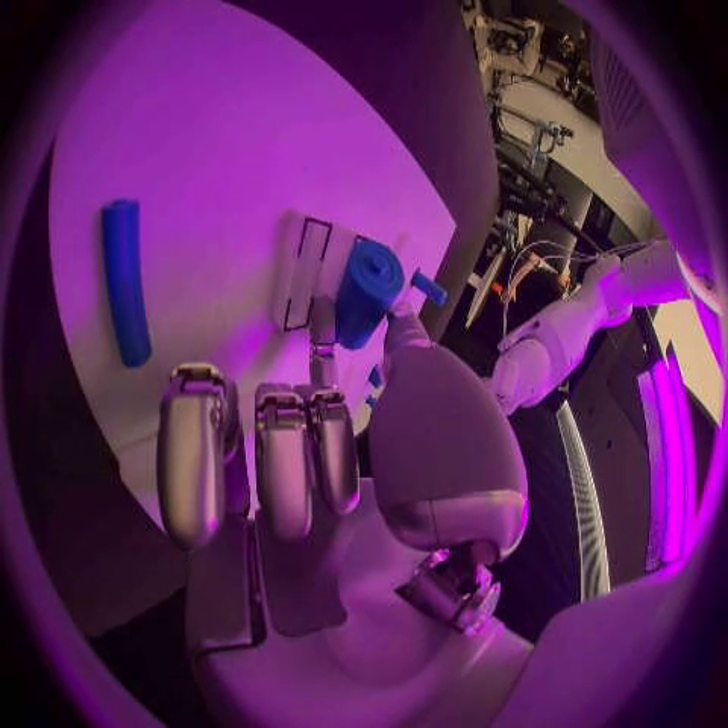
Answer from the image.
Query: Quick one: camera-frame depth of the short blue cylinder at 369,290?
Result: About 112 mm from the camera.
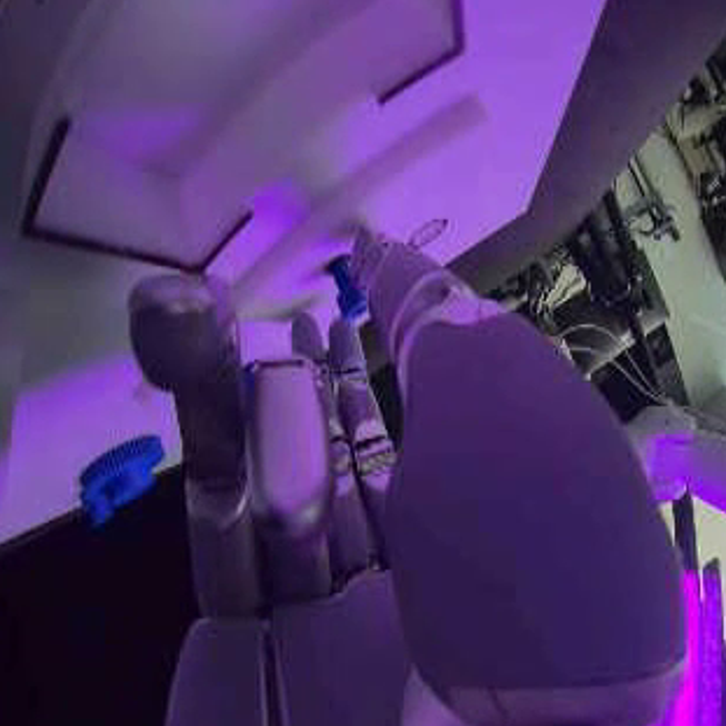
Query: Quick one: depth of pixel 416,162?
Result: About 103 mm from the camera.
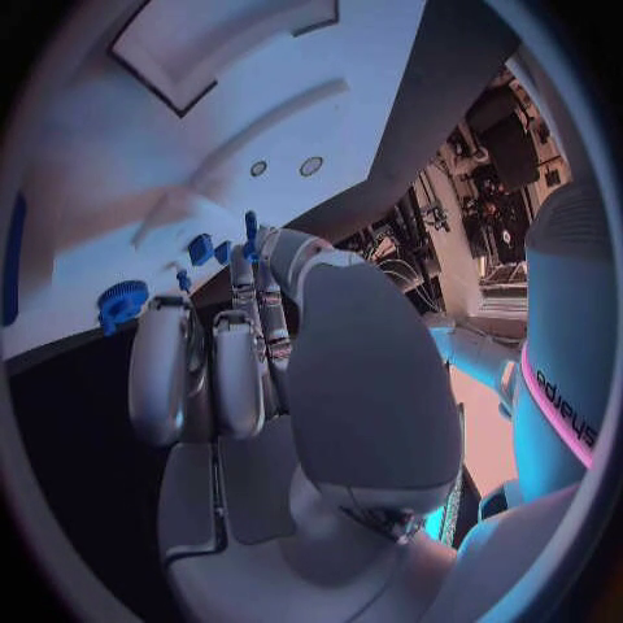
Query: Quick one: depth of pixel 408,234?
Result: About 518 mm from the camera.
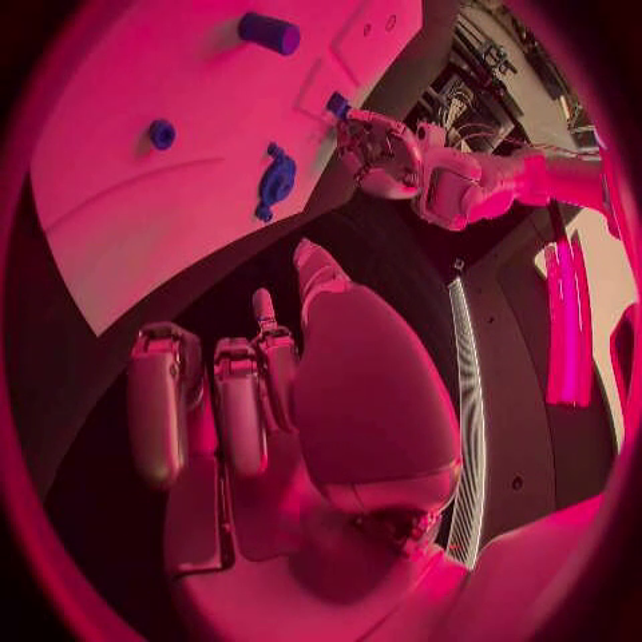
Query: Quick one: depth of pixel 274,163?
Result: About 186 mm from the camera.
